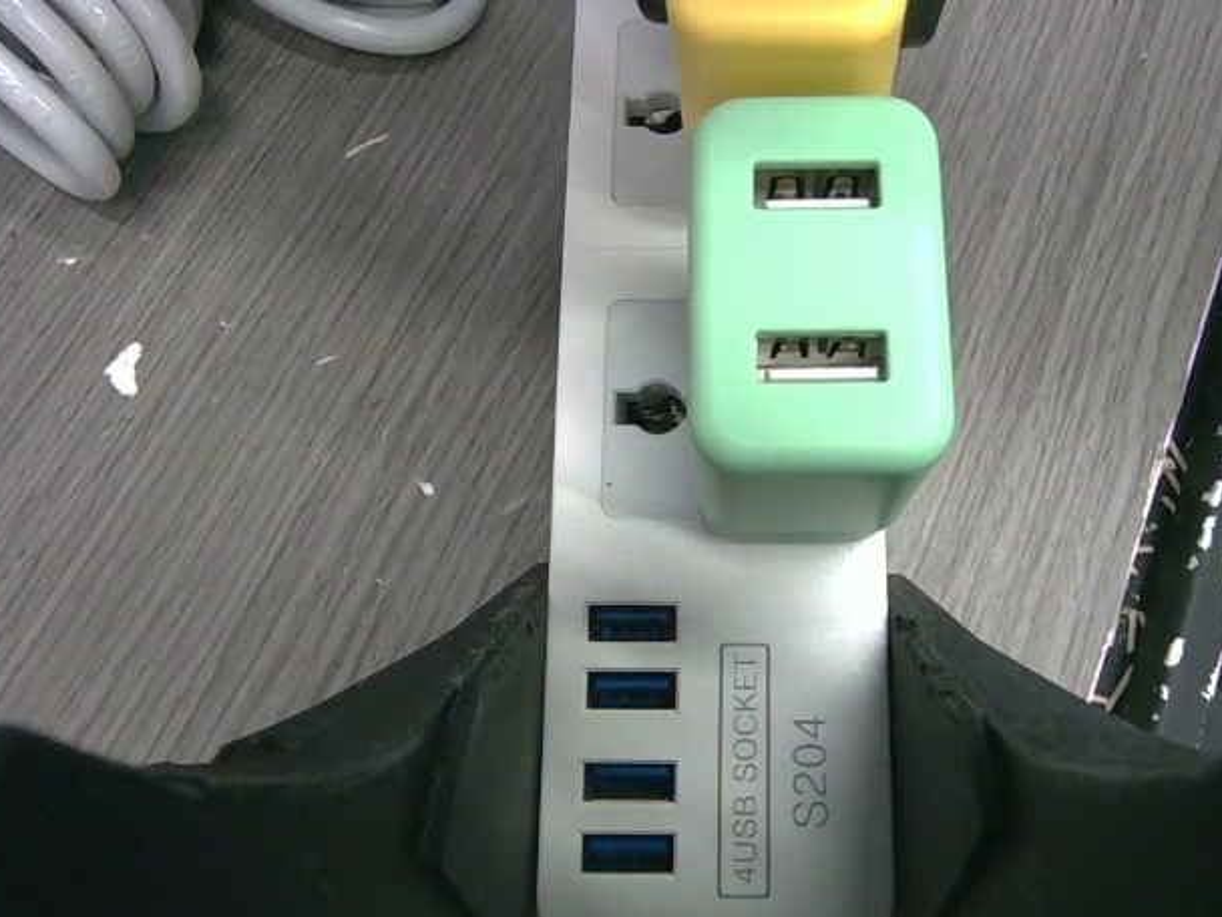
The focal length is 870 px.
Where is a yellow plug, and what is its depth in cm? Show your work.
Location: (762, 49)
Endpoints: (678, 62), (895, 62)
Size in pixels = 895 - 678 = 217 px
Actual size ≈ 2.4 cm
Distance = focal length · actual size / size in pixels = 870 · 2.4 / 217 = 9.6 cm
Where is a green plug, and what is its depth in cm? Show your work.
Location: (821, 401)
Endpoints: (690, 318), (949, 318)
Size in pixels = 949 - 690 = 259 px
Actual size ≈ 2.5 cm
Distance = focal length · actual size / size in pixels = 870 · 2.5 / 259 = 8.4 cm
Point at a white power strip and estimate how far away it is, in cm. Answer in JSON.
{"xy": [750, 875], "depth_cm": 11.3}
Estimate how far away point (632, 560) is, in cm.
12.2
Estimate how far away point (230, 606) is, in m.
0.153
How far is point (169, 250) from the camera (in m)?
0.171
